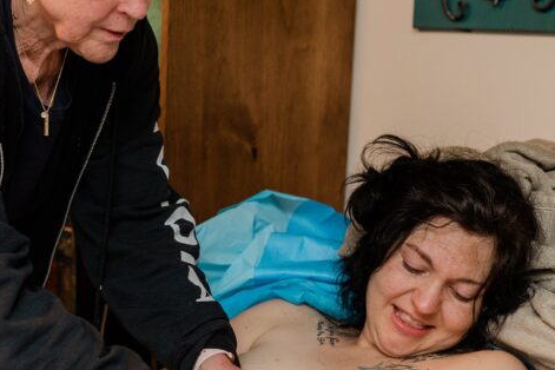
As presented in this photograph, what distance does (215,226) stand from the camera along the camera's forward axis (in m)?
2.01

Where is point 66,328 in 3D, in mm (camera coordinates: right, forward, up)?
(-252, 1257, -171)

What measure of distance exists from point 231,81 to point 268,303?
0.56 metres

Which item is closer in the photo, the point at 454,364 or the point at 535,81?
the point at 454,364

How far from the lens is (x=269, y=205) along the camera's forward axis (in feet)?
6.72

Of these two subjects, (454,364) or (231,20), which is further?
(231,20)

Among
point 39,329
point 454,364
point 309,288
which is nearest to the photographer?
point 39,329

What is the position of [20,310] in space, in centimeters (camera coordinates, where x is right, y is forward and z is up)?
(-31, 125, -15)

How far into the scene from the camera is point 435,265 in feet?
5.47

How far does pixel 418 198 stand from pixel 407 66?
0.69m

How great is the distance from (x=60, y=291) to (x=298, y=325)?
743 millimetres

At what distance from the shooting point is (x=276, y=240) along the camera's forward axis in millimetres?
1962

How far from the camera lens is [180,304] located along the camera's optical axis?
63.8 inches

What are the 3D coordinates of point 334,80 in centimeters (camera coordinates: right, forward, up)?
(12, 242, 23)

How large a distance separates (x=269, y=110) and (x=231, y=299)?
0.54 metres

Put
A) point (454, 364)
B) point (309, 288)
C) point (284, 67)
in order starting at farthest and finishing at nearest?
point (284, 67) > point (309, 288) > point (454, 364)

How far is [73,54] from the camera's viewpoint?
1.53 m

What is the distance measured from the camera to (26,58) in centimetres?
143

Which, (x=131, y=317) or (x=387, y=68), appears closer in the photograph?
(x=131, y=317)

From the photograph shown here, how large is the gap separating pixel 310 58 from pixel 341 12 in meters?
0.13

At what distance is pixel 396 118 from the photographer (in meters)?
2.41

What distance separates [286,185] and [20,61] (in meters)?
1.04

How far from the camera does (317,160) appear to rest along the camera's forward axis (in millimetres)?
2413
